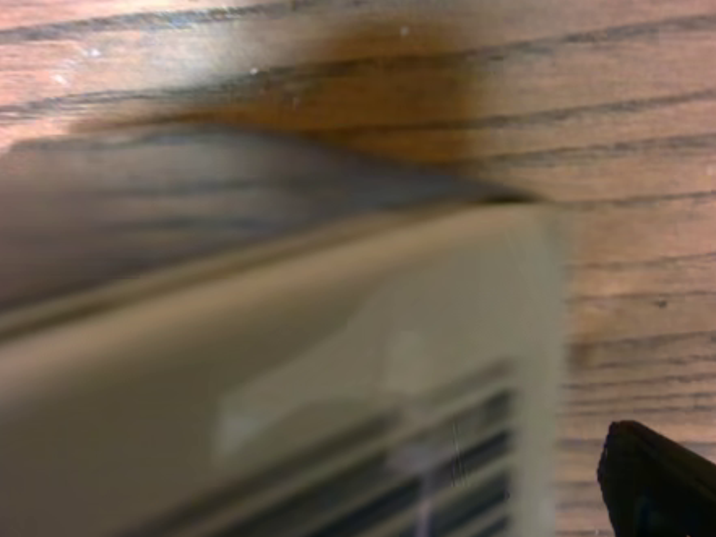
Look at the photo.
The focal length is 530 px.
the spot at (164, 138) z-depth: 0.092 m
camera range to the spot at (573, 239): 0.101 m
the spot at (557, 44) range from camera: 0.088 m
the spot at (148, 57)–the spot at (41, 52) distance: 0.018 m
Euclidean the spot at (189, 91)–the spot at (164, 138): 0.009 m
camera range to the spot at (189, 91): 0.089 m
the spot at (41, 52) camera depth: 0.086 m
